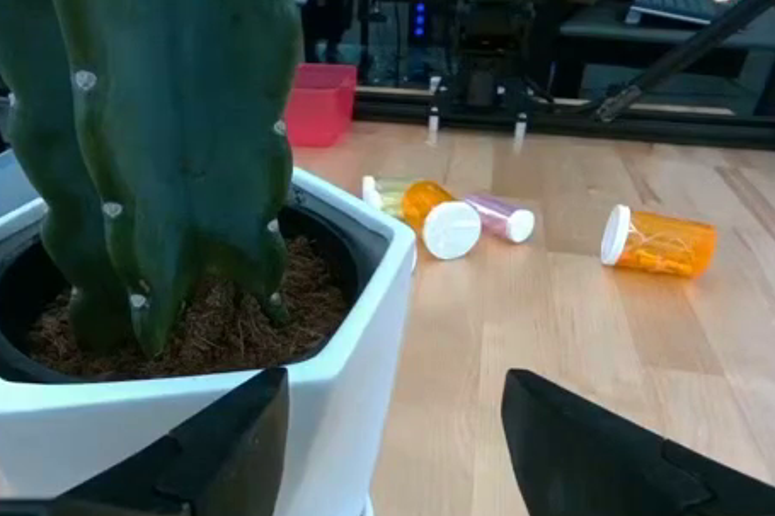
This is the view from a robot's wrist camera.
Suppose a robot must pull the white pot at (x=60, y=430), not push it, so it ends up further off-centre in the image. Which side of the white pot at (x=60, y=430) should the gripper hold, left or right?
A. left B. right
A
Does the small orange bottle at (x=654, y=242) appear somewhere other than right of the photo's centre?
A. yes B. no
B
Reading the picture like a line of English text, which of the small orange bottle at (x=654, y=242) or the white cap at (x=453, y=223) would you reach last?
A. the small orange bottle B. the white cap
A
